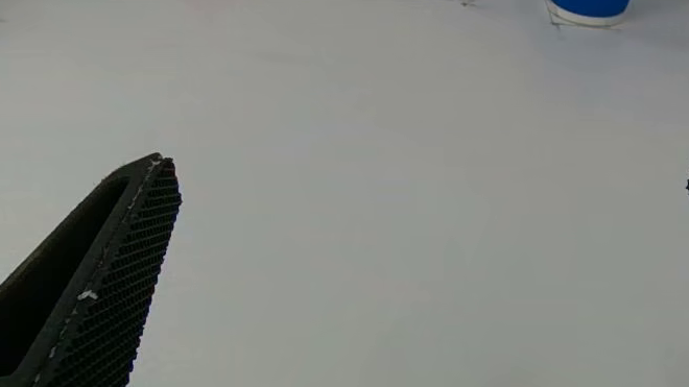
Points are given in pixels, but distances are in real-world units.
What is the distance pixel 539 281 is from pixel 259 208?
13.2cm

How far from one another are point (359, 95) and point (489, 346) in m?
0.19

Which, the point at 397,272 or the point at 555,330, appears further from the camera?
the point at 397,272

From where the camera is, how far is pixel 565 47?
0.47m

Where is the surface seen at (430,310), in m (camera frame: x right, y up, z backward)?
(0.036, -0.048, -0.278)

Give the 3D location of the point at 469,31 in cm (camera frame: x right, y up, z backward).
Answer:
(8.9, 11.4, -47.8)

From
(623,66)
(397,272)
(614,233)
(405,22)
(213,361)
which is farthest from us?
(405,22)

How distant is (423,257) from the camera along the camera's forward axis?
11.89 inches

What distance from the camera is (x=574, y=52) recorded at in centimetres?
46.4

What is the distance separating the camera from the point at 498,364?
258mm

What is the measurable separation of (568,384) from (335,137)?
18.0 cm

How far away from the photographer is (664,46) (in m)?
0.48

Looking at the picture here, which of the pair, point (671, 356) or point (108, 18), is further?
point (108, 18)

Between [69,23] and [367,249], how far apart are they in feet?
0.93

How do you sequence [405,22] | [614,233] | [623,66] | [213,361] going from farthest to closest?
[405,22]
[623,66]
[614,233]
[213,361]

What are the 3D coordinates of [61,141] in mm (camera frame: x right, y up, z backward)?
(-145, 27, -358)

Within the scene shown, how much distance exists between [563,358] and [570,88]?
21.8cm

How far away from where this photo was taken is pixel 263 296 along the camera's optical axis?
28.1 centimetres

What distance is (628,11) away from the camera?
0.52 meters

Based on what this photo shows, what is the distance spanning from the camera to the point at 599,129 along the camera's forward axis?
39.0 centimetres

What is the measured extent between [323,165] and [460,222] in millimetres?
78

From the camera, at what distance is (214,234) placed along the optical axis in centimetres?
30.8

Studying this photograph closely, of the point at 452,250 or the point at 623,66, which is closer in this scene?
the point at 452,250
